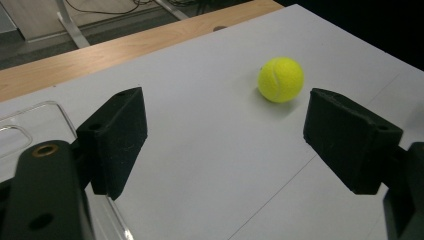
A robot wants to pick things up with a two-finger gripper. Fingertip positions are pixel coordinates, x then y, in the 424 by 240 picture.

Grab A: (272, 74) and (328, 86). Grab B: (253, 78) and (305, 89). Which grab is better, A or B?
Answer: B

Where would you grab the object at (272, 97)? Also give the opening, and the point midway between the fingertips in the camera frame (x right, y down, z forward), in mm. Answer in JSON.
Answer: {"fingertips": [[252, 70], [307, 94]], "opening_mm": 86, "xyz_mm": [98, -55, 318]}

